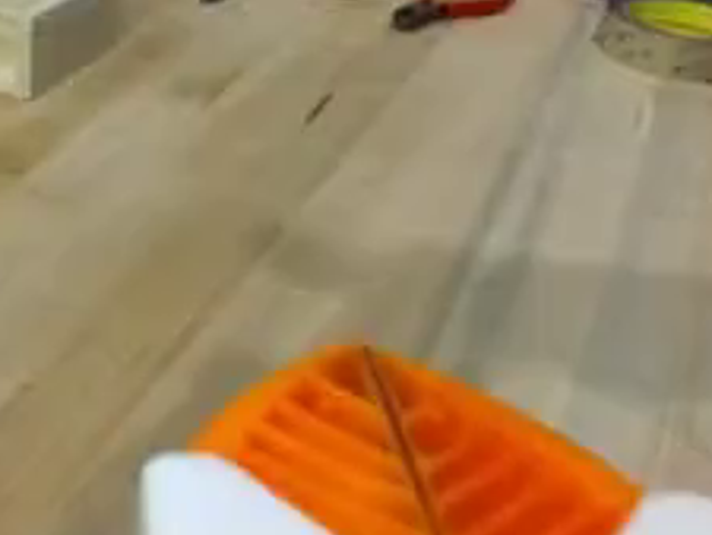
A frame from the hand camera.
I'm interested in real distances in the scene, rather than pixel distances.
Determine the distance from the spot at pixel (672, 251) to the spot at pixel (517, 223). Roughly 7.5 centimetres.
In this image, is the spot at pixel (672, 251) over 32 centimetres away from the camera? yes
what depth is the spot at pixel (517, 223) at Approximately 62.2 centimetres.
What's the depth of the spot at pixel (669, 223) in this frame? Roughly 65.1 centimetres from the viewpoint.
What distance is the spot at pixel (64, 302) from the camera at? Somewhere near 48.7 centimetres.
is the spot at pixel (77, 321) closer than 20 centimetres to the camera no
